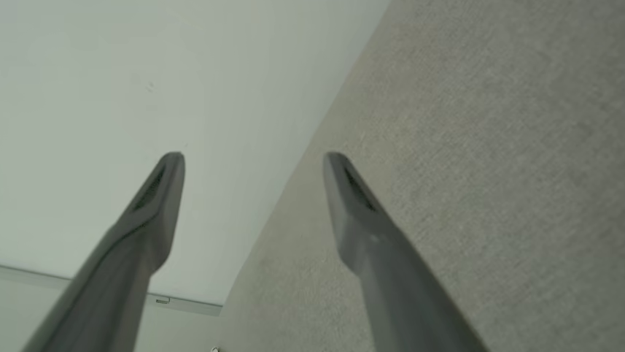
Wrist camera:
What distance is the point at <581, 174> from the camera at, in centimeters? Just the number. 16.2
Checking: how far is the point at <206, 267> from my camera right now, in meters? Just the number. 0.924
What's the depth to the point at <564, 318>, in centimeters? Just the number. 15.8
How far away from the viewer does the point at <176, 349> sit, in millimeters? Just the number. 920
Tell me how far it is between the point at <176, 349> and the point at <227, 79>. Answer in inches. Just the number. 28.9
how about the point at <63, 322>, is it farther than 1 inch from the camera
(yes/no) Yes
